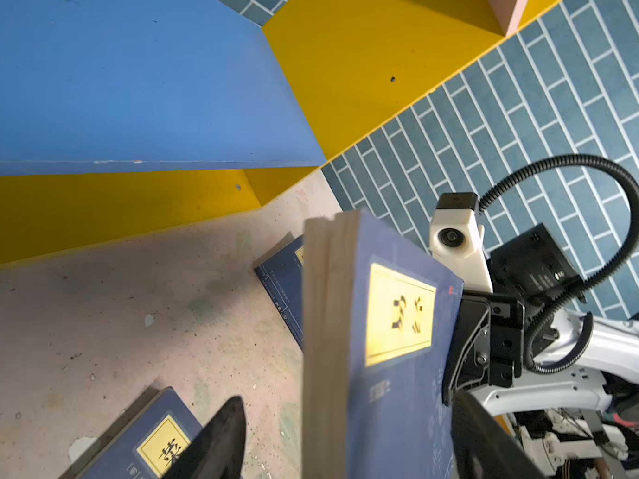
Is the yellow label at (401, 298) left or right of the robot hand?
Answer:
Easy: right.
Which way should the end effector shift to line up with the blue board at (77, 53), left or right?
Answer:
Left!
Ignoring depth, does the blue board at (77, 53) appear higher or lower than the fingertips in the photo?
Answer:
The blue board at (77, 53) is higher in the photo.
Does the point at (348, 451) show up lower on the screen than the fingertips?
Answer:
Yes.
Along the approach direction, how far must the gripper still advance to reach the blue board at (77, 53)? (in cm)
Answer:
Roughly 15.0cm ahead of the tips.
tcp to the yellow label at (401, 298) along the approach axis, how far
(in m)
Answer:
0.033m or so.
